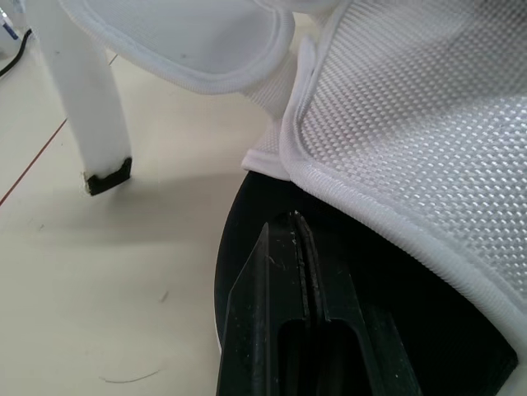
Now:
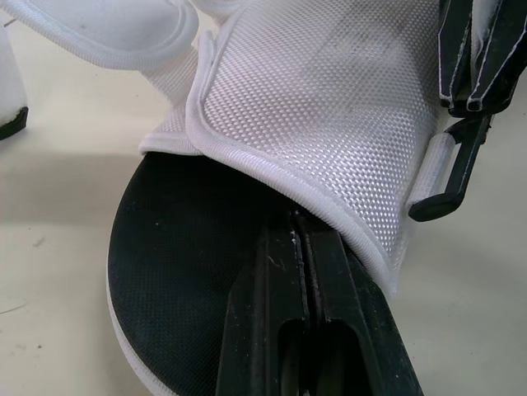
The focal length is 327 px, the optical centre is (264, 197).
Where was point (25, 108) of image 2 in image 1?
[129, 159]
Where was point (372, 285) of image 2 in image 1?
on the gripper
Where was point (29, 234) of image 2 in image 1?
[153, 289]
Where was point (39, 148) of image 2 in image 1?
[146, 196]
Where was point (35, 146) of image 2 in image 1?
[142, 194]
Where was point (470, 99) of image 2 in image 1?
out of view
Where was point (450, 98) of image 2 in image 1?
out of view
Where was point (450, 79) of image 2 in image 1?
out of view
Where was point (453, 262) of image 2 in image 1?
out of view
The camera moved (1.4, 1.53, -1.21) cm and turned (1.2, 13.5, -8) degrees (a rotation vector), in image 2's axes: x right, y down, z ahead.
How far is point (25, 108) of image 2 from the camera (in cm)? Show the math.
Same point in image 1: (129, 159)
Lens distortion: small
Without the rotation = (129, 159) rotated by (-1.2, -13.5, 8) degrees = (35, 134)
Shift in y = 134 − 108 = 26 px
Pixels from centre = 134 − 197 = -63 px
Depth = (focal length × move down − pixels from centre × move ahead) / shift = (327 × 1.53 − (-63) × (-1.21)) / 26 = (500.31 − 76.23) / 26 = 424.08 / 26 = 16.3 cm
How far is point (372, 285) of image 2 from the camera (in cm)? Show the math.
Same point in image 1: it moves with the camera, so can't triangulate
Estimated depth ≈ 6.4 cm
